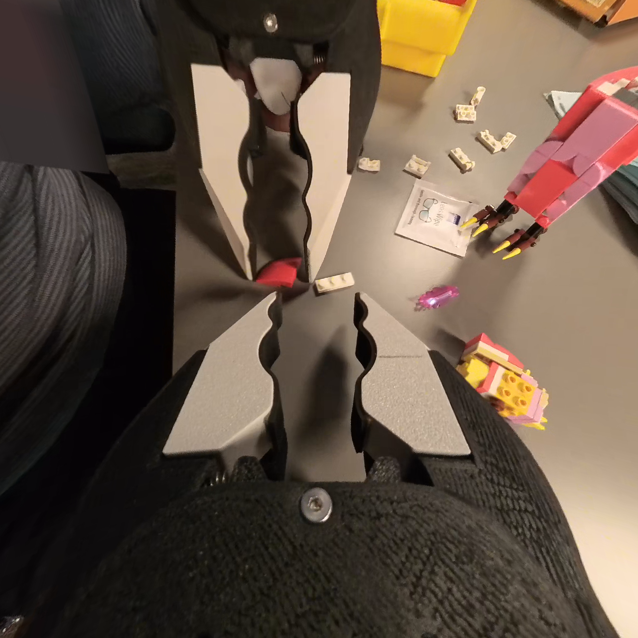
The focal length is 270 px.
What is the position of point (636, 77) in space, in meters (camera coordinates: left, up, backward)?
(-0.136, 0.104, -0.115)

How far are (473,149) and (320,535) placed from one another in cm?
28.5

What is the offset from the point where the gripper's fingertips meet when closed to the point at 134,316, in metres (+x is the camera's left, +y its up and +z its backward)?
(0.154, -0.011, -0.071)

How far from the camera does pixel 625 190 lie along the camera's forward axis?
0.198m

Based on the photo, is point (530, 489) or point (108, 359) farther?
point (108, 359)

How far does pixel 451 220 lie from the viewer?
193mm

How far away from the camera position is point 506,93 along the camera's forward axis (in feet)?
0.837

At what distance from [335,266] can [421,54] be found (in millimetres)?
230

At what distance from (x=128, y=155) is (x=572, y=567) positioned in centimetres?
50.7

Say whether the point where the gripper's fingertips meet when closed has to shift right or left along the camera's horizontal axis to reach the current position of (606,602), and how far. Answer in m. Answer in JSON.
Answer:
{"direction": "right", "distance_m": 0.127}

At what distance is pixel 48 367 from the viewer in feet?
0.559

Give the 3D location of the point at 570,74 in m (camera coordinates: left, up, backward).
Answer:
(-0.253, 0.246, -0.270)

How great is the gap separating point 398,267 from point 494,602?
162 mm

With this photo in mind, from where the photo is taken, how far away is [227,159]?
13.3 centimetres

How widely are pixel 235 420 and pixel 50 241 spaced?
0.658ft

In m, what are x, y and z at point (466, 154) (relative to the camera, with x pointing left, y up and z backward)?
(-0.123, 0.137, -0.223)

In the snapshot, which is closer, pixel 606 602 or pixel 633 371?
pixel 606 602

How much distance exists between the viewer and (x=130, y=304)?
0.738ft

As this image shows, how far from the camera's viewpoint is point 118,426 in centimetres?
20.3

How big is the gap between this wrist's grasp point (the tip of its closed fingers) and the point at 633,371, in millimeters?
190

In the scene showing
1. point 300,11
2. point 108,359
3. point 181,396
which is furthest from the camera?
point 108,359

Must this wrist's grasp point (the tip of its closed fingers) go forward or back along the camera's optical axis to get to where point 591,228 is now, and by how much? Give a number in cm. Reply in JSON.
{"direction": "forward", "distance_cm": 4.3}

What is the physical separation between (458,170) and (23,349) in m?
0.319

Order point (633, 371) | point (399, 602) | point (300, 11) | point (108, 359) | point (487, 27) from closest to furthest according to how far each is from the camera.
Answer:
point (399, 602) < point (300, 11) < point (633, 371) < point (108, 359) < point (487, 27)

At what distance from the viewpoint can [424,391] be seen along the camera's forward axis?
3.07 inches

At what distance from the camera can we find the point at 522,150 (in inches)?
8.92

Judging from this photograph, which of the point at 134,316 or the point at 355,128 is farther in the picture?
the point at 134,316
